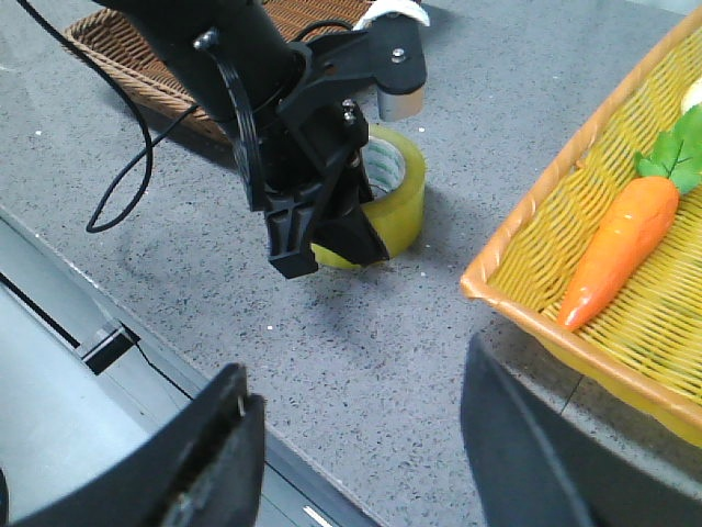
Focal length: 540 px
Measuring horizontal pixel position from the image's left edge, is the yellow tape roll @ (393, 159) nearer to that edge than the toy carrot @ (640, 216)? yes
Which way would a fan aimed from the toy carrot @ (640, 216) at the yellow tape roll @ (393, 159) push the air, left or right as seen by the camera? left
